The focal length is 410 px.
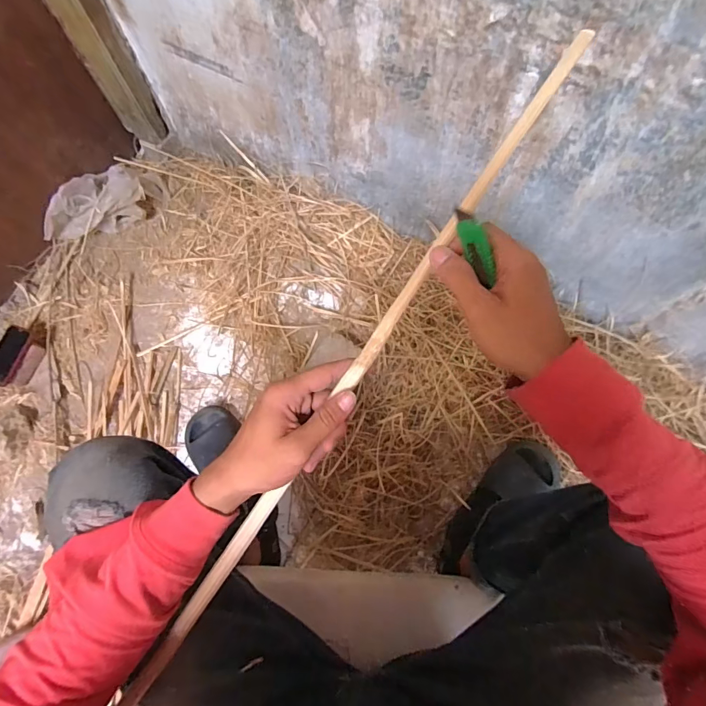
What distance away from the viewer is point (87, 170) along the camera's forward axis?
40.66 inches

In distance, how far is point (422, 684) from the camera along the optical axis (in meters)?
0.435

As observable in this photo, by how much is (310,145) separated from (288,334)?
409 mm

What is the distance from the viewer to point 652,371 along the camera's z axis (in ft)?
2.752

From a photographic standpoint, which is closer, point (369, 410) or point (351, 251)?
point (369, 410)

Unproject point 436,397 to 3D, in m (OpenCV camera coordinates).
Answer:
(0.173, 0.097, 0.856)

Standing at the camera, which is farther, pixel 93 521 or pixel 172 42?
pixel 172 42

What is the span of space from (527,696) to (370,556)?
16.84 inches

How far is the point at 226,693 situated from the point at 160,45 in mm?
1113

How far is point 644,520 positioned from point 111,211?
1160 mm

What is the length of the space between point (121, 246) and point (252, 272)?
363 millimetres

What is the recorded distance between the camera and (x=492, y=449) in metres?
0.851

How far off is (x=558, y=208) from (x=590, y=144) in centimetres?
12.6

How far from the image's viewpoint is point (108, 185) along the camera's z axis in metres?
0.992

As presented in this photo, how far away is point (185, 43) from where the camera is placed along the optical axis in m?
0.811

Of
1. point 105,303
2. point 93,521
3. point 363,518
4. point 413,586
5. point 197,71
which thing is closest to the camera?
point 93,521

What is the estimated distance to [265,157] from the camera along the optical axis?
994 mm

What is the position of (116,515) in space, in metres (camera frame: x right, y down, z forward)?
(-0.216, 0.149, 0.362)

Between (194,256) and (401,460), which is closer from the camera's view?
(401,460)

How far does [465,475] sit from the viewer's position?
84.9 centimetres

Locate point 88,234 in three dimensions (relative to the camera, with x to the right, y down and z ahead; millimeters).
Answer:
(-671, -295, 1030)

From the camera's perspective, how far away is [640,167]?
1.926 feet

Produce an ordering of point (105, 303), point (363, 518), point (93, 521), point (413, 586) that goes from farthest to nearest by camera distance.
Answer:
1. point (105, 303)
2. point (363, 518)
3. point (413, 586)
4. point (93, 521)
